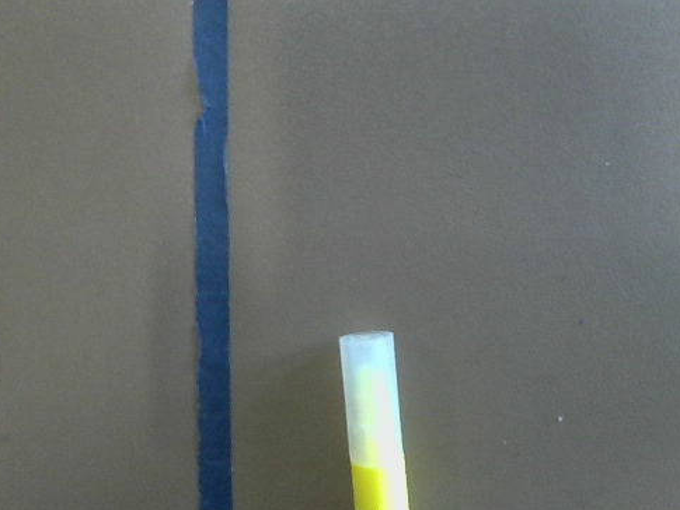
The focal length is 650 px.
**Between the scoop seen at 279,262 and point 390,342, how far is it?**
I can't see the scoop here.

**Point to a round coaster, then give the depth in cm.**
I don't see a round coaster.

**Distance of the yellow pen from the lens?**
Approximately 18 cm.

